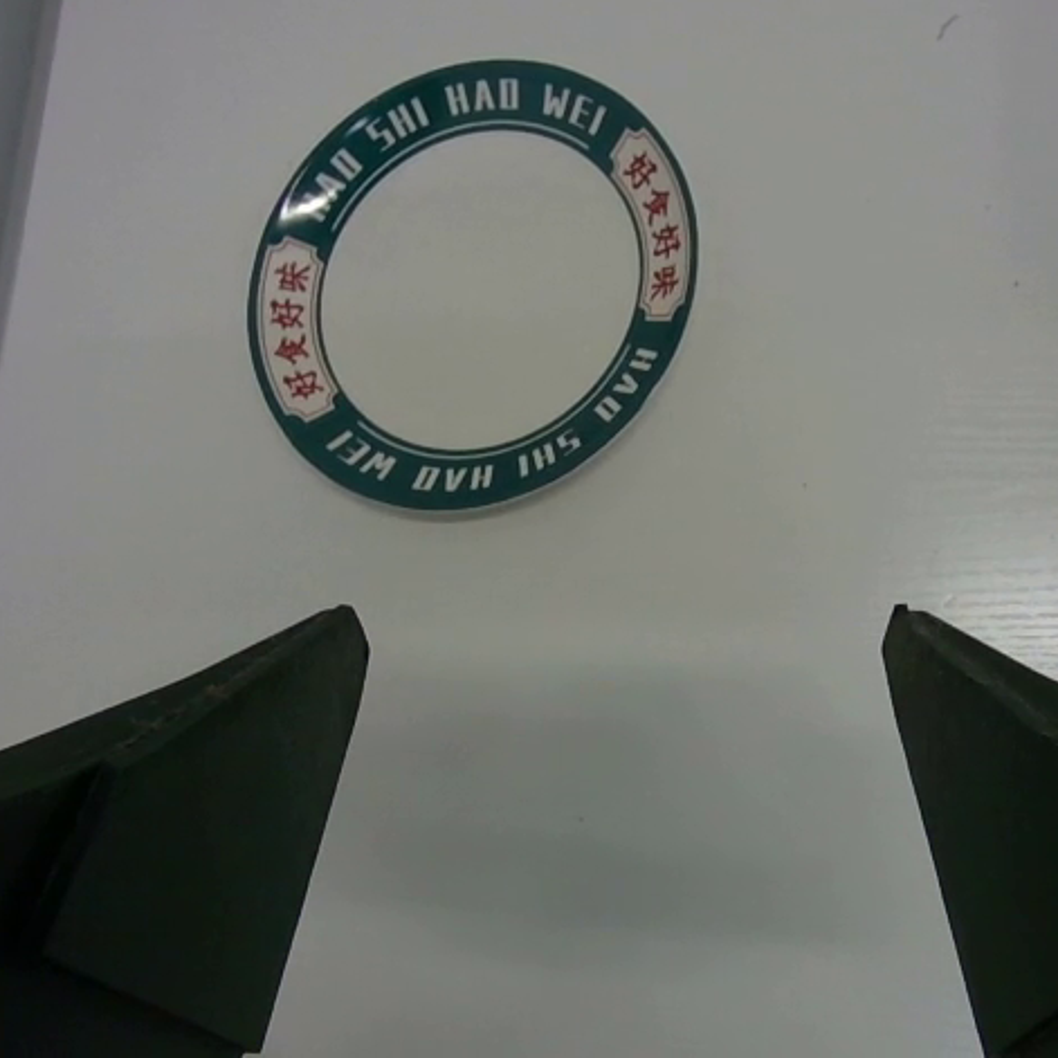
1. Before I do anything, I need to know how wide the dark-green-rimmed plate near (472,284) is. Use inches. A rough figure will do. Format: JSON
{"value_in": 7}
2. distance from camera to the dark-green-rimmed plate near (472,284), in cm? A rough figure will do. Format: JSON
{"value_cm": 35}
